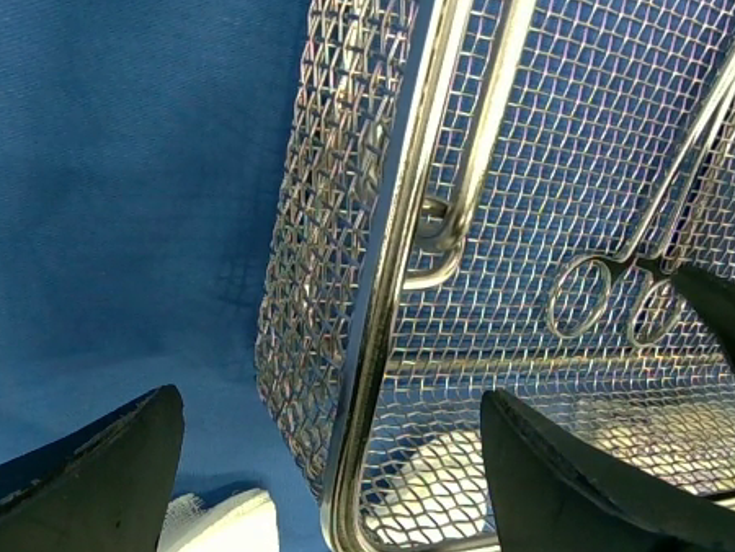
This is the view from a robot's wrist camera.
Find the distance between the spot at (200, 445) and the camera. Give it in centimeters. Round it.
The depth is 18 cm.
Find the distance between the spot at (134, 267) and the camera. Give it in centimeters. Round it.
The depth is 16 cm.
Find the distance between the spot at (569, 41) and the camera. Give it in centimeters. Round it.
The depth is 19 cm.
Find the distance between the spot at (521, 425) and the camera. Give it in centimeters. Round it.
The depth is 12 cm.
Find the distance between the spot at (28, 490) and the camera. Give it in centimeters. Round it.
The depth is 8 cm.
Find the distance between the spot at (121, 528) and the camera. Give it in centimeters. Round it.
The depth is 11 cm.
